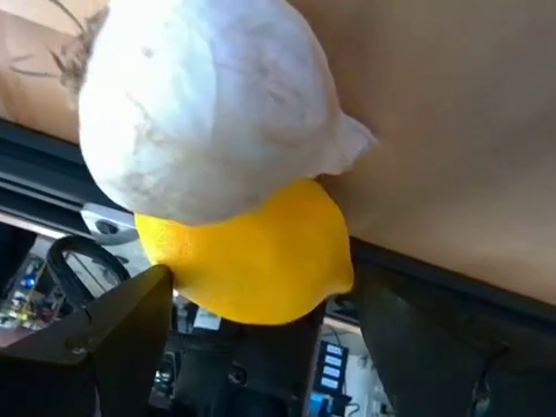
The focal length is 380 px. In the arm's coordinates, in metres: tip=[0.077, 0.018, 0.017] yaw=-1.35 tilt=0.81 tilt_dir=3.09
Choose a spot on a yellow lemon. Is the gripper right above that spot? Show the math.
Yellow lemon: at (254, 261)
Spot straight below the gripper: (294, 171)
Offset right in the picture ~ -0.004 m
Offset up in the picture ~ 0.018 m, ignoring height (the point only appears below the landing spot because of the viewpoint)
Picture right, in the arm's axes = (cos(yaw), sin(yaw)) = (cos(-1.35), sin(-1.35)) = (0.219, -0.976)
Picture up, in the arm's axes = (-sin(yaw), cos(yaw)) = (0.976, 0.219)
Move = offset right * picture right + offset up * picture up = -0.004 * (0.219, -0.976) + 0.018 * (0.976, 0.219) = (0.017, 0.008) m
New position = tip + move = (0.077, 0.018) + (0.017, 0.008) = (0.094, 0.026) m
Distance to move = sqrt(0.017**2 + 0.008**2) = 0.019 m
Lined up (within 0.02 m)? 0.019 < 0.02, so yes
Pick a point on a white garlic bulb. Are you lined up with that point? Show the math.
White garlic bulb: at (207, 104)
Spot straight below the gripper: (294, 171)
Offset right in the picture ~ -0.013 m
Offset up in the picture ~ 0.070 m
Picture right, in the arm's axes = (cos(yaw), sin(yaw)) = (cos(-1.35), sin(-1.35)) = (0.219, -0.976)
Picture up, in the arm's axes = (-sin(yaw), cos(yaw)) = (0.976, 0.219)
Move = offset right * picture right + offset up * picture up = -0.013 * (0.219, -0.976) + 0.070 * (0.976, 0.219) = (0.065, 0.028) m
New position = tip + move = (0.077, 0.018) + (0.065, 0.028) = (0.142, 0.046) m
Distance to move = sqrt(0.065**2 + 0.028**2) = 0.071 m
Lined up (within 0.02 m)? 0.071 >= 0.02, so no
